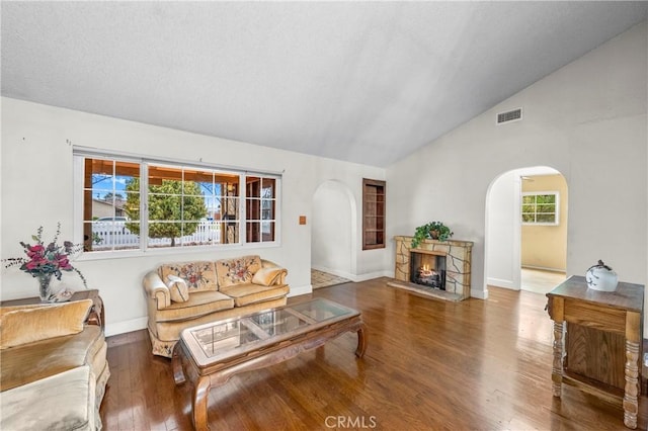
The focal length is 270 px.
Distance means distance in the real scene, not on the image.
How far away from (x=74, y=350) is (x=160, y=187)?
7.07 ft

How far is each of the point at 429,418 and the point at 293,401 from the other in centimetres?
97

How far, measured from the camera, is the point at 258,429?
1769mm

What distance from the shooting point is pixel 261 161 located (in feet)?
14.1

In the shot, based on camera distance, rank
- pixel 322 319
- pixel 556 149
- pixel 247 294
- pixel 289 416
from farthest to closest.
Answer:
pixel 556 149 → pixel 247 294 → pixel 322 319 → pixel 289 416

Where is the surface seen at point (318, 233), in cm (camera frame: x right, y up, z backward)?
(-14, -44, -684)

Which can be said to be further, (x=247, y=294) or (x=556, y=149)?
(x=556, y=149)

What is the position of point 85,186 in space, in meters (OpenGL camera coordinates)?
(-2.67, 0.32, -3.06)

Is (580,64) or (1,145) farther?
(580,64)

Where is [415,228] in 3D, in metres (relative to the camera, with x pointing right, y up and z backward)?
(1.87, -0.26, -5.57)

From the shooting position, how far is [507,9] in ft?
8.77

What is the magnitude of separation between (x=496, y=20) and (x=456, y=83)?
91 centimetres

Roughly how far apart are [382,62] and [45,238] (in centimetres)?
403

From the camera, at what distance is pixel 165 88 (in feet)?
9.30

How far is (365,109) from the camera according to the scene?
3.94 m

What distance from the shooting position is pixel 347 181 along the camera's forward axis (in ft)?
17.9

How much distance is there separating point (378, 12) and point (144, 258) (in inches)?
145

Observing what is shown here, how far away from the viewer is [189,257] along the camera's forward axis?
12.0ft

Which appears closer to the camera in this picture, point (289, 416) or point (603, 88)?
point (289, 416)

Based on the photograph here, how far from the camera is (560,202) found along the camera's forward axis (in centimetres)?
652

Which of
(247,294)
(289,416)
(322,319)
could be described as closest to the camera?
(289,416)

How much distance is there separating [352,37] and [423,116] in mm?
2145

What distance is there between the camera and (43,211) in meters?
2.78
